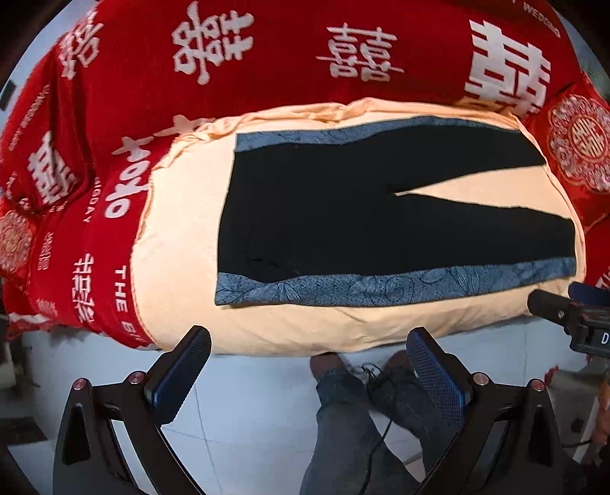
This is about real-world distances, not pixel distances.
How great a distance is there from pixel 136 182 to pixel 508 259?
2.878 feet

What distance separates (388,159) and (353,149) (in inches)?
2.90

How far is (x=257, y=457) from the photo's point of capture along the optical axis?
0.798m

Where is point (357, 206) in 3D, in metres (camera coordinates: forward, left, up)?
(0.375, -0.083, 0.086)

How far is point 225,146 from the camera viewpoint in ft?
1.529

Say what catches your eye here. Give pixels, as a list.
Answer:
- red bedspread [267,57]

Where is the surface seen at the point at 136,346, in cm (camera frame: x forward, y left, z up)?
(47.2, 45.1, -23.2)

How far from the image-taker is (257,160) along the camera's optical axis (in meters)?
0.428

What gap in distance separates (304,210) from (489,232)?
33.8cm

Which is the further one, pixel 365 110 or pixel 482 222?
pixel 365 110

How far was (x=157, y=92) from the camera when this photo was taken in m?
0.368

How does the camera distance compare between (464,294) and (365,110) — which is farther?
(365,110)

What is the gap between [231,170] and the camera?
43.7cm

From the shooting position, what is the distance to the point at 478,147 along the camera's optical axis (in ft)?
1.248

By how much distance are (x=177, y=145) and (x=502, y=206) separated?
76.8 centimetres

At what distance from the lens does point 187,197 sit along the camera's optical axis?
1.427ft

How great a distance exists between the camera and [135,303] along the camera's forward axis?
40.2 cm
